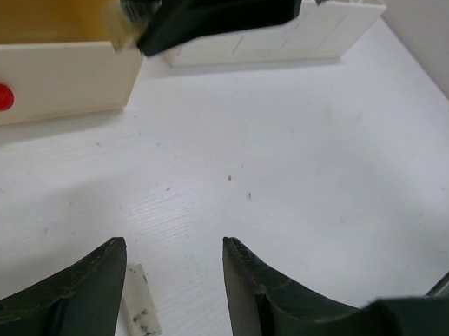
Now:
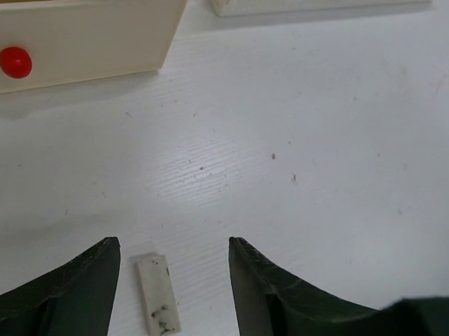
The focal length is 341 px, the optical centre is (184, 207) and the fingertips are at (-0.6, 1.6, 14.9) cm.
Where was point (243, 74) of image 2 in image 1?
[196, 111]
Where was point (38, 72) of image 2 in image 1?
[19, 106]
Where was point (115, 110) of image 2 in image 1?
[86, 141]
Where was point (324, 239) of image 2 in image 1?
[282, 247]
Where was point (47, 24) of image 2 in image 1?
[30, 64]
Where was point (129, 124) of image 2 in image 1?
[100, 153]
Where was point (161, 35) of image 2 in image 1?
[126, 76]
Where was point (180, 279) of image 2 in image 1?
[157, 288]
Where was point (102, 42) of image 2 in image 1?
[76, 81]
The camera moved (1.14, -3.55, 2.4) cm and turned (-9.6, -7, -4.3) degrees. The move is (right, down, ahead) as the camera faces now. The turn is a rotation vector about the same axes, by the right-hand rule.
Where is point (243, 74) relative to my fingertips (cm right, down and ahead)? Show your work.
Same point in image 1: (196, 111)
Lens distortion: small
With the camera's turn undone = (196, 111) rotated by (9.6, 7, 4.3) degrees = (250, 47)
Shift in y = 47 - 74 = -27 px
Pixels from centre = 47 - 207 = -160 px
Depth = (focal length * move down - pixels from centre * move ahead) / shift = (341 * (-3.55) - (-160) * 2.4) / (-27) = (-1210.55 - (-384)) / (-27) = -826.55 / (-27) = 30.6 cm
Right of the camera = (x - centre x) * depth / focal length = (243 - 184) * 30.6 / 341 = 5.3 cm
Down from the camera = (y - centre y) * depth / focal length = (74 - 207) * 30.6 / 341 = -11.9 cm
From the fingertips = (right, down, depth) - fingertips = (5.3, -11.9, 30.6) - (-0.6, 1.6, 14.9) = (5.9, -13.5, 15.7) cm
Between the fingers? no
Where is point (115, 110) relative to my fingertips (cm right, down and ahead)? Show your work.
Same point in image 1: (86, 141)
Lens distortion: small
With the camera's turn undone = (86, 141) rotated by (9.6, 7, 4.3) degrees = (134, 76)
Shift in y = 76 - 110 = -34 px
Pixels from centre = 76 - 207 = -131 px
Depth = (focal length * move down - pixels from centre * move ahead) / shift = (341 * (-3.55) - (-131) * 2.4) / (-34) = (-1210.55 - (-314.4)) / (-34) = -896.15 / (-34) = 26.4 cm
Right of the camera = (x - centre x) * depth / focal length = (115 - 184) * 26.4 / 341 = -5.3 cm
Down from the camera = (y - centre y) * depth / focal length = (110 - 207) * 26.4 / 341 = -7.5 cm
From the fingertips = (right, down, depth) - fingertips = (-5.3, -7.5, 26.4) - (-0.6, 1.6, 14.9) = (-4.7, -9.1, 11.5) cm
Between the fingers? no
